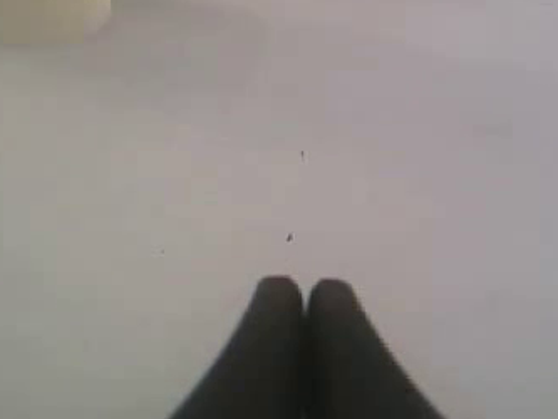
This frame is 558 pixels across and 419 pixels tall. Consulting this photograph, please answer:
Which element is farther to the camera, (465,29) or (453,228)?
(465,29)

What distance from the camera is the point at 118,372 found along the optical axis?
0.29 metres

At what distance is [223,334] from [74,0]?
8.59 inches

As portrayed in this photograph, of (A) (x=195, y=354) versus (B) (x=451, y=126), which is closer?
(A) (x=195, y=354)

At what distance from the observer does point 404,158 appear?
40.4 centimetres

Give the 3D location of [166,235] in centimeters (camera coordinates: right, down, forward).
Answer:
(-4.7, 1.1, 34.6)

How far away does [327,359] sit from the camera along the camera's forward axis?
9.5 cm

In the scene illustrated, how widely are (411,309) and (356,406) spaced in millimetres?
253

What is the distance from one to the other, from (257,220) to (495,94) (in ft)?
0.58

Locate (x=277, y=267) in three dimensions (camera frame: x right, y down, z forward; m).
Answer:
(-0.001, 0.023, 0.340)

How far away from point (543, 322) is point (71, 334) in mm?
184

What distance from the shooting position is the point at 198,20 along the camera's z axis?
18.82 inches

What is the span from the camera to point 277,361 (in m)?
0.09

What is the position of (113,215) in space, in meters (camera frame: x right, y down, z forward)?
(-0.070, 0.002, 0.351)

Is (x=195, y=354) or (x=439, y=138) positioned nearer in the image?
(x=195, y=354)

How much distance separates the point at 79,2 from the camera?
17.26 inches

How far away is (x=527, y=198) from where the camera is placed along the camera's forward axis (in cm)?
39.3

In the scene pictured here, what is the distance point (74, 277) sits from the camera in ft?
1.06

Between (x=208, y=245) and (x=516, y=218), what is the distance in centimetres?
14.4

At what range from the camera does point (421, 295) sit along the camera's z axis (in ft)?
1.11

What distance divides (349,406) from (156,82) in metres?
0.36
